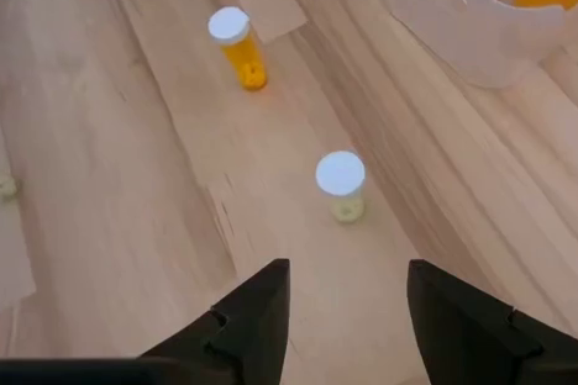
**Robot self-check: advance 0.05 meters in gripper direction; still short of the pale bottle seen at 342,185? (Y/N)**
Y

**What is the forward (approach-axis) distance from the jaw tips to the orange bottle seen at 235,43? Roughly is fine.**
19 centimeters

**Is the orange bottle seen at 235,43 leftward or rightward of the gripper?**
Left

